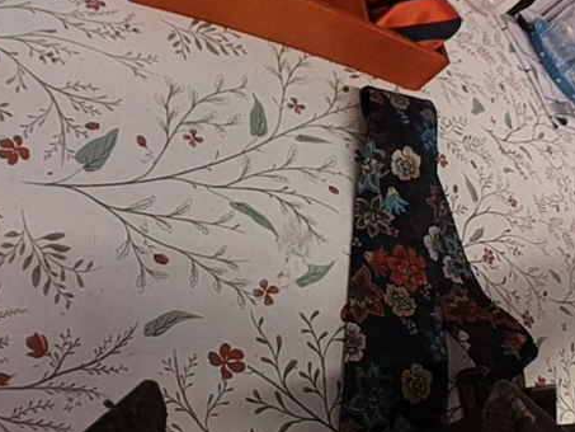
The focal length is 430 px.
> Which sits closer to the camera, the spot at pixel [503, 369] or the spot at pixel [282, 78], in this frame?
the spot at pixel [503, 369]
> Between the spot at pixel [282, 78] and the spot at pixel [386, 43], what's the distance?
around 93mm
> How far do you reckon the spot at pixel [448, 362] is from the spot at pixel [556, 283]?
around 203mm
> Depth estimate for the spot at pixel [386, 43], please.
around 326mm
